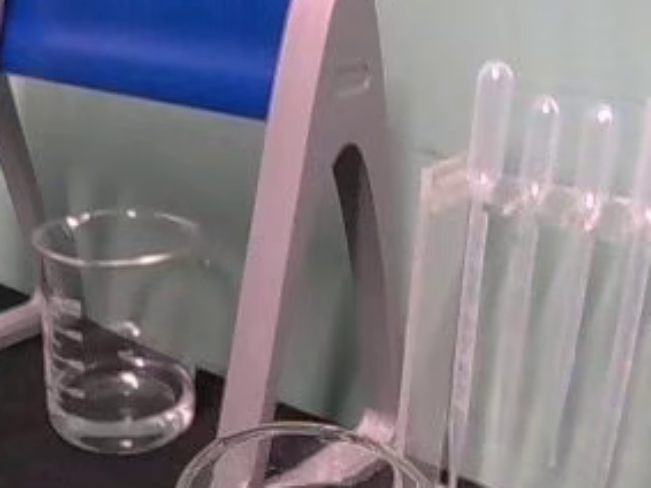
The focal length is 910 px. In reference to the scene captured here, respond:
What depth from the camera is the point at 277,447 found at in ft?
0.534

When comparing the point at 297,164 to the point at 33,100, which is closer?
the point at 297,164

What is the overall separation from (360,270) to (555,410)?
119 millimetres

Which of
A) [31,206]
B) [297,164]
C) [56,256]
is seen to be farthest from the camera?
[31,206]

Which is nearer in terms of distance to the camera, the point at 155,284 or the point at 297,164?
the point at 297,164

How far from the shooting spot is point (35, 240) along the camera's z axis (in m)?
0.476

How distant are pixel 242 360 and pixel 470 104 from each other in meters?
0.167

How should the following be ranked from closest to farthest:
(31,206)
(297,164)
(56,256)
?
(297,164)
(56,256)
(31,206)

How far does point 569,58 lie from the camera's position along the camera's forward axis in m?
0.410

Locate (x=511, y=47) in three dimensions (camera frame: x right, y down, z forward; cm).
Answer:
(8.4, -9.0, 42.3)

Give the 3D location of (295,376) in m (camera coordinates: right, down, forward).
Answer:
(-0.019, 0.081, 0.554)

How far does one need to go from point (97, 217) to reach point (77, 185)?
11.7cm

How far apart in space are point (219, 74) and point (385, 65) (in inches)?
4.06

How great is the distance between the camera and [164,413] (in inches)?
19.84

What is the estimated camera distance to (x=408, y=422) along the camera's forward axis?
16.92 inches

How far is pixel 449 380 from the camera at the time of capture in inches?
17.67

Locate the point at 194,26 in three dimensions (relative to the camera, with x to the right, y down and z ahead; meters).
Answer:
(-0.059, -0.097, 0.403)

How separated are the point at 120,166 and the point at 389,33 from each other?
232 millimetres

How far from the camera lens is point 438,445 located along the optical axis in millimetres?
463

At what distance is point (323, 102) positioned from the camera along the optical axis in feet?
1.210

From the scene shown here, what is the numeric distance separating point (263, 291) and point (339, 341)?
15.9cm

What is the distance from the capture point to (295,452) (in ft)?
0.536

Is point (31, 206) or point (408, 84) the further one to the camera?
point (31, 206)
